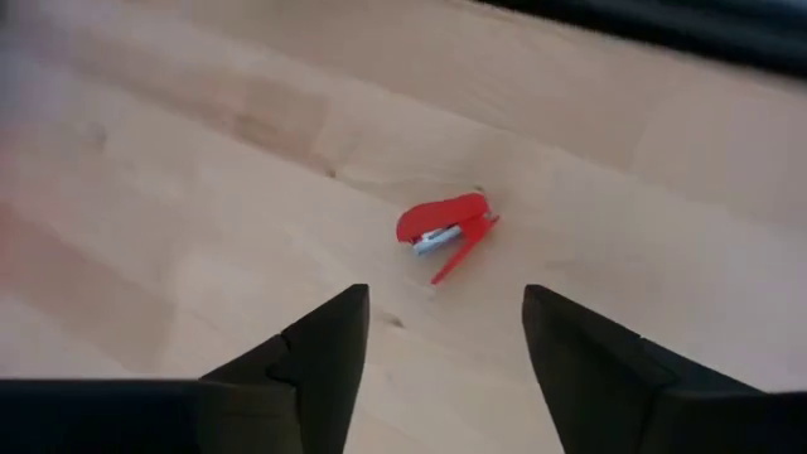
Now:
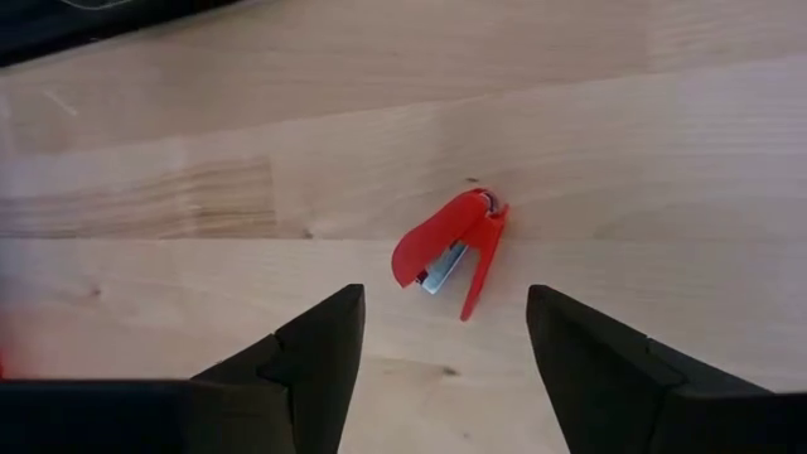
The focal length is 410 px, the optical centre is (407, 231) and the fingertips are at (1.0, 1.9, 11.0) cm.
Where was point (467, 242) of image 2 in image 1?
[461, 229]
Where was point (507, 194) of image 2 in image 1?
[500, 209]
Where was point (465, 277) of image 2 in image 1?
[444, 255]
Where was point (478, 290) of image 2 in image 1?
[453, 266]
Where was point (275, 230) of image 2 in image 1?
[306, 158]
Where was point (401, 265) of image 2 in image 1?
[404, 226]
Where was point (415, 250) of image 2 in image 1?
[420, 219]
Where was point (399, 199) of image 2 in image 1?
[419, 178]
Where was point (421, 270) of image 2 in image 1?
[418, 235]
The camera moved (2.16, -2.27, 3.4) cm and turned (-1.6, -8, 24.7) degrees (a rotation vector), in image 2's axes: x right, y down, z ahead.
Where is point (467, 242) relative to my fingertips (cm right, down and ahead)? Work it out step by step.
Same point in image 1: (461, 229)
Lens distortion: small
Corrected for the turn = (461, 229) rotated by (1.6, 8, -24.7) degrees = (511, 182)
Parallax in y = 182 - 242 = -60 px
Pixels from centre = 182 - 231 = -49 px
Depth = (focal length * move down - pixels from centre * move ahead) / parallax = (410 * (-2.27) - (-49) * 3.4) / (-60) = (-930.7 - (-166.6)) / (-60) = -764.1 / (-60) = 12.7 cm
Right of the camera = (x - centre x) * depth / focal length = (467 - 407) * 12.7 / 410 = 1.9 cm
Down from the camera = (y - centre y) * depth / focal length = (242 - 231) * 12.7 / 410 = 0.3 cm
From the fingertips = (right, down, depth) - fingertips = (1.9, 0.3, 12.7) - (1.0, 1.9, 11.0) = (0.9, -1.6, 1.7) cm
Between the fingers? no
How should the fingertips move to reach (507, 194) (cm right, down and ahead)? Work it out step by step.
Same point in image 1: (500, 209)
Lens distortion: small
Corrected for the turn = (500, 209) rotated by (1.6, 8, -24.7) degrees = (540, 146)
Parallax in y = 146 - 194 = -48 px
Pixels from centre = 146 - 231 = -85 px
Depth = (focal length * move down - pixels from centre * move ahead) / parallax = (410 * (-2.27) - (-85) * 3.4) / (-48) = (-930.7 - (-289)) / (-48) = -641.7 / (-48) = 13.4 cm
Right of the camera = (x - centre x) * depth / focal length = (507 - 407) * 13.4 / 410 = 3.3 cm
Down from the camera = (y - centre y) * depth / focal length = (194 - 231) * 13.4 / 410 = -1.2 cm
From the fingertips = (right, down, depth) - fingertips = (3.3, -1.2, 13.4) - (1.0, 1.9, 11.0) = (2.3, -3.1, 2.4) cm
Between the fingers? no
